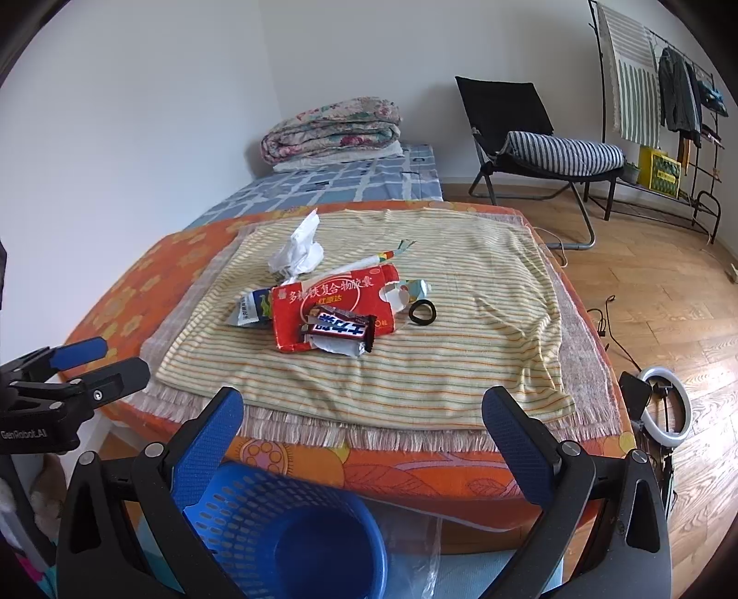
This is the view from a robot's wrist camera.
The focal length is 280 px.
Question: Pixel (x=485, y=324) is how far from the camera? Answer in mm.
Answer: 319

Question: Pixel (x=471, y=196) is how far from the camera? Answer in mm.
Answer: 1513

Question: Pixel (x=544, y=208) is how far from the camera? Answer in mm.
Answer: 1326

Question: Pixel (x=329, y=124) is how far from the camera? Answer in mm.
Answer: 1199

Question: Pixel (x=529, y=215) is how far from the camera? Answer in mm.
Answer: 1273

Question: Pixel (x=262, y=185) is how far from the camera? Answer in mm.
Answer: 1212

